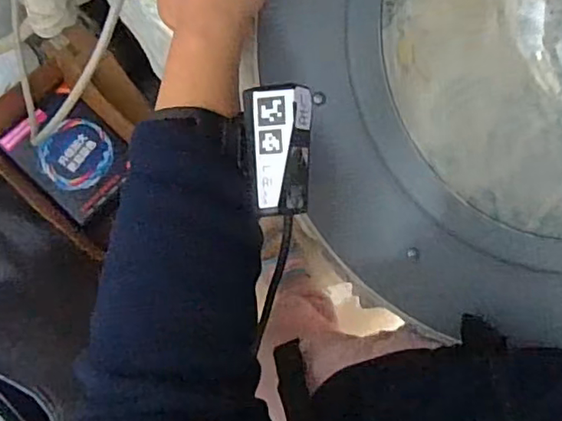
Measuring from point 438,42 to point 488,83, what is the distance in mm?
53

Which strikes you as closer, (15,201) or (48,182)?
(15,201)

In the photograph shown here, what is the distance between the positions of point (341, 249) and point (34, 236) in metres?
0.377

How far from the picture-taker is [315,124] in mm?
420

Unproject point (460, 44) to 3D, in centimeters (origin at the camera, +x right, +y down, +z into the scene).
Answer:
(13.9, -12.9, 44.9)

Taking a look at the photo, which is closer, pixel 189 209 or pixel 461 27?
pixel 189 209

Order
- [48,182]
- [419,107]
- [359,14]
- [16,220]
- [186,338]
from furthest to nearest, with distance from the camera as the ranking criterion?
1. [48,182]
2. [16,220]
3. [419,107]
4. [359,14]
5. [186,338]

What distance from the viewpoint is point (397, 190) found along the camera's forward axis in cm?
42.6

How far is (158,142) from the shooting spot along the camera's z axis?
31.2 centimetres

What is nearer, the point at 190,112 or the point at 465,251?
the point at 190,112

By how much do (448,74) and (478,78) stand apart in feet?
0.080

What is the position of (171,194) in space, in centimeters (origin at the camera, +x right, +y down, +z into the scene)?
(-6.0, -0.9, 31.5)

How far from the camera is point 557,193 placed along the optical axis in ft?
1.524

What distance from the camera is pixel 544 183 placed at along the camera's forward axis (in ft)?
1.525

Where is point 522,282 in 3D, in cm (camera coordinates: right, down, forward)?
(18.1, 5.4, 43.3)

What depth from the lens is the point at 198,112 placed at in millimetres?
317

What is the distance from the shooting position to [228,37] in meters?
0.332

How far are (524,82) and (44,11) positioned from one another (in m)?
0.456

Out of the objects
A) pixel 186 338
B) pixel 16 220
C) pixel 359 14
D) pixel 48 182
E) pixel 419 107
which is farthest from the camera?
pixel 48 182

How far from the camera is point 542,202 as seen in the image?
18.31 inches

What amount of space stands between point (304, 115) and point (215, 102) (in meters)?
0.051

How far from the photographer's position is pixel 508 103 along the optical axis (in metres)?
0.459

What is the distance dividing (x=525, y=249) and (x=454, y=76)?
0.143m
